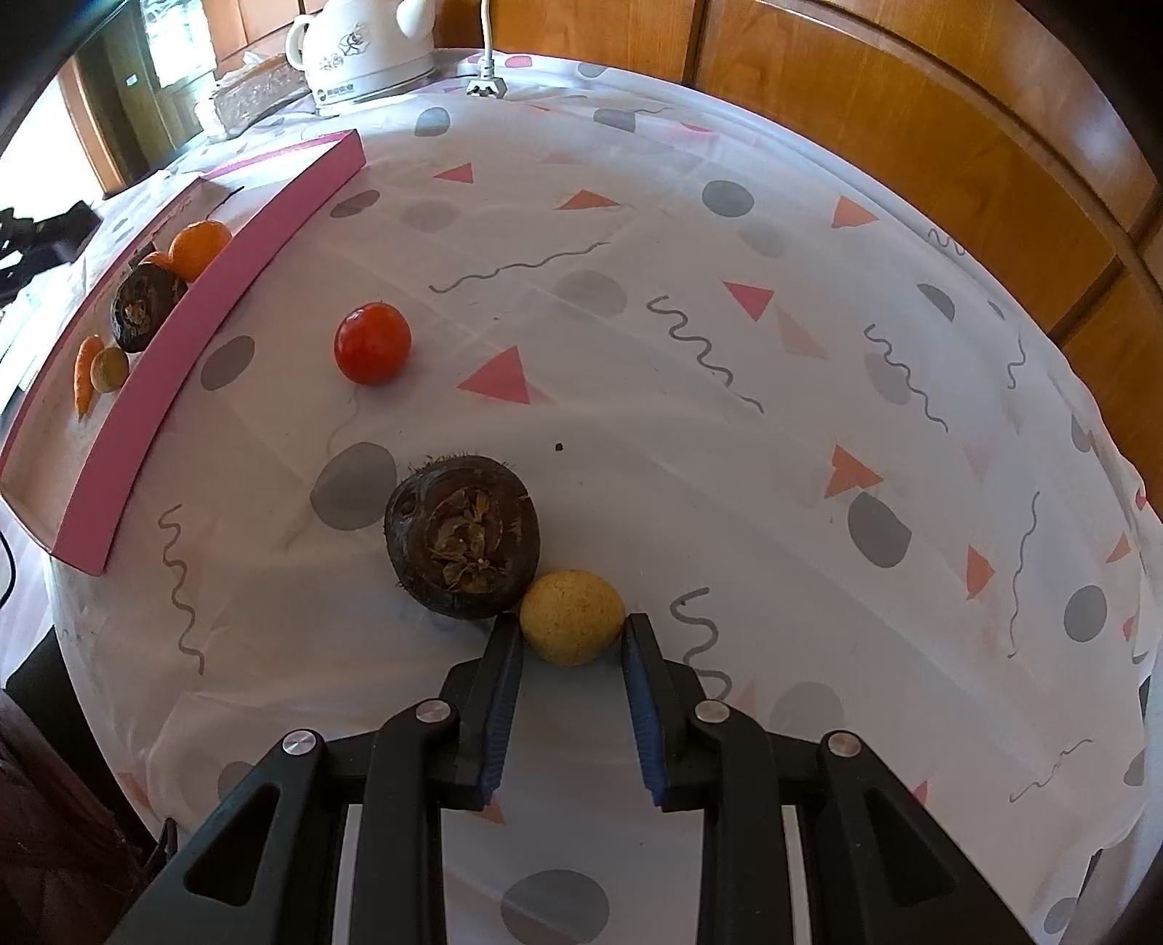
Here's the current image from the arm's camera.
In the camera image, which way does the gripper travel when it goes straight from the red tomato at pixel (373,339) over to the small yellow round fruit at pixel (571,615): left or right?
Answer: Right.
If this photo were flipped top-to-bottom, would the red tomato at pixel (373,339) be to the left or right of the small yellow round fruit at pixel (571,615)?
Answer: Left.
